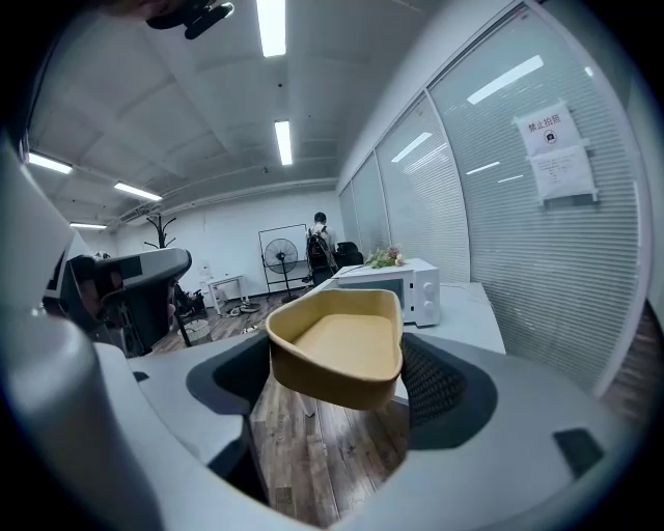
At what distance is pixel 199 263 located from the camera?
420.7 cm

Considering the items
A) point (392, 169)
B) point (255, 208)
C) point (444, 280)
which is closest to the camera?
point (444, 280)

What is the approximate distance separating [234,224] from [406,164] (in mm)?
4751

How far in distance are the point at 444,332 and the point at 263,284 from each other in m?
4.85

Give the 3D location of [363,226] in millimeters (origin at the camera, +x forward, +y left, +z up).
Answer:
(3179, -637, 740)

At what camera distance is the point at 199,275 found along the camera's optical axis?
13.865 feet

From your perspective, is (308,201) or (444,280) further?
(308,201)

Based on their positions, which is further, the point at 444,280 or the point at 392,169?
the point at 392,169

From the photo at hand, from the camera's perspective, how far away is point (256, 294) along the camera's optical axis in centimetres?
459.8

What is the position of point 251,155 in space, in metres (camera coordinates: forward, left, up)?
(3.496, 2.211, 2.915)

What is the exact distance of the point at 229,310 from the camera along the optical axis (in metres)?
3.73

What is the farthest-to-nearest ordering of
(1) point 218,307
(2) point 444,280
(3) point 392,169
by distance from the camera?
(1) point 218,307, (3) point 392,169, (2) point 444,280

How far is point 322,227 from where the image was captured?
8.104 ft

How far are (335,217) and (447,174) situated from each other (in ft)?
12.41

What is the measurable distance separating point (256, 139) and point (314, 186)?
82.86 inches

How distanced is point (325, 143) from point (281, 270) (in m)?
3.63

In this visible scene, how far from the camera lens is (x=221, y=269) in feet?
14.26

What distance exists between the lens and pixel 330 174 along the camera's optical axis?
172.14 inches

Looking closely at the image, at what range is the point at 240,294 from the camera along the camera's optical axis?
182.00 inches

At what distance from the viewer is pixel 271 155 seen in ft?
12.10

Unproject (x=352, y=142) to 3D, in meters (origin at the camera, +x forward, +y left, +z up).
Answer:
(2.685, -0.385, 2.396)

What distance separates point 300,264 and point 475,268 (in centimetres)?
423.6

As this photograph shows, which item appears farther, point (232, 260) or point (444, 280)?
point (232, 260)
